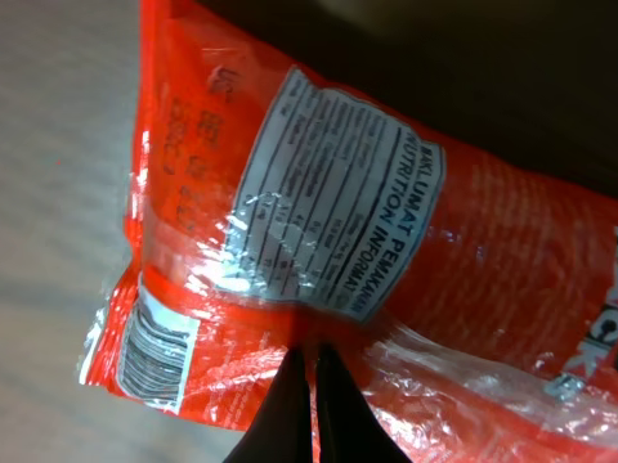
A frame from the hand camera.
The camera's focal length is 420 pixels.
1. Identify whichever of point (56,106) and point (89,265) lies farther from the camera.
Point (89,265).
2. What distance is point (331,166) from the camera at?
Approx. 0.080 metres.
3. How much distance lies between point (98,189) and point (319,70), point to point?
Approx. 0.064 metres.
4. Straight-line distance, point (56,106) to point (89,265)?
Approx. 0.046 metres.
5. Please compute the straight-line distance between point (389,61) and point (331,166).
Approx. 0.029 metres.
